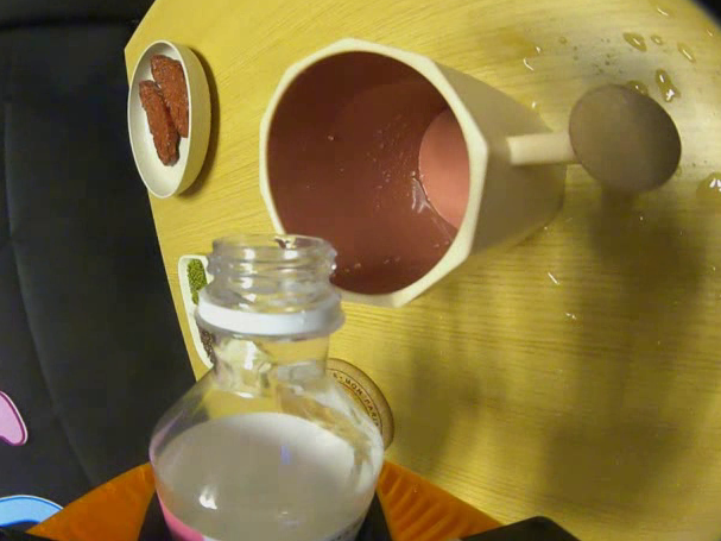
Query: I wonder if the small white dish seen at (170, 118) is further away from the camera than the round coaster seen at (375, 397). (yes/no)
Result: yes
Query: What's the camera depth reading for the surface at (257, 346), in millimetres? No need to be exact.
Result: I'd estimate 81 millimetres.
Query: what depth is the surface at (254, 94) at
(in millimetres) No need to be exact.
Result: Roughly 298 millimetres from the viewpoint.
